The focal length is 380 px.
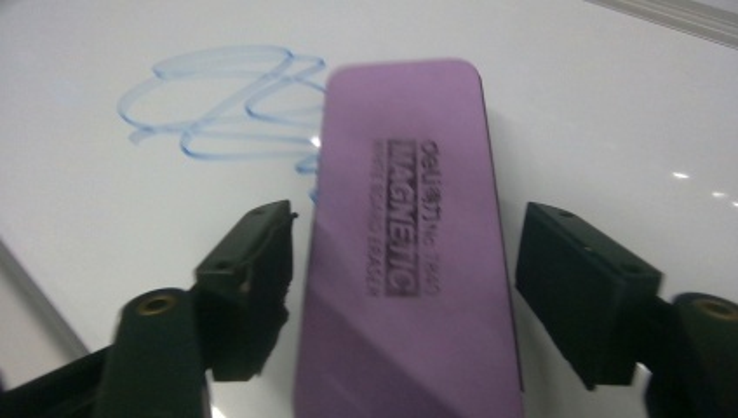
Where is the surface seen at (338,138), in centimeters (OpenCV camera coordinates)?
(-0.9, -2.2, 11.7)

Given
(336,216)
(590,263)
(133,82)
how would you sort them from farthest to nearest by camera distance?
(133,82) → (336,216) → (590,263)

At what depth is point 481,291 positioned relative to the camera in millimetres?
84

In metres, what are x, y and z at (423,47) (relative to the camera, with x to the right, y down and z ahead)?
(0.025, -0.072, 0.167)

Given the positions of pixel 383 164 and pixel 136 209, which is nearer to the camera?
pixel 383 164

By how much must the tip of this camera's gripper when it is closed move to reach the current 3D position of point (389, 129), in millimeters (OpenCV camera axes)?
(-2, -33, 4)

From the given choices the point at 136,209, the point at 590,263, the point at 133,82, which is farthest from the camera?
the point at 133,82

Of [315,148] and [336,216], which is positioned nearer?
[336,216]

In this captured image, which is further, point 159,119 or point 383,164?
point 159,119

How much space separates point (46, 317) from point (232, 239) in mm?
97

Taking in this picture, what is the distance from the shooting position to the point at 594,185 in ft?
0.43

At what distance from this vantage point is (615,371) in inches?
2.70

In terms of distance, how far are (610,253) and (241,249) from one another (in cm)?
7.0

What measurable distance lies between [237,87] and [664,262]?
0.17 metres

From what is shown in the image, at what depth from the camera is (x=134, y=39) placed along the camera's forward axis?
0.627 feet

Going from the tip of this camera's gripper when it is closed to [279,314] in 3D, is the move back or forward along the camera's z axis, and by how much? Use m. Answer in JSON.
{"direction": "back", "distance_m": 0.026}

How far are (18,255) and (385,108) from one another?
148 millimetres

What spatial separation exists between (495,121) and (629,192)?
5.3 centimetres

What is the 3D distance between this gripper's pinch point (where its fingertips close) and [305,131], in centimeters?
6.7

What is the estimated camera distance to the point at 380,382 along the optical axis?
75mm

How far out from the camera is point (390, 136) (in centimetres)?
11.5

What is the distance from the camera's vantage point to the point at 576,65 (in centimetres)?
15.4

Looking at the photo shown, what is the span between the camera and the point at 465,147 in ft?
0.36

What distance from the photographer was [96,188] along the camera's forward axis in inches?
6.01

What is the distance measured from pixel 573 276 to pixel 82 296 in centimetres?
15.4

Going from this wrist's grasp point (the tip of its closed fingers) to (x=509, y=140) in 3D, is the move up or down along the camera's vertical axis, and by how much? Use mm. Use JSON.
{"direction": "up", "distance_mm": 35}

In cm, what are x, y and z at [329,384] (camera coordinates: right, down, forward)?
(-0.8, 3.5, 7.6)
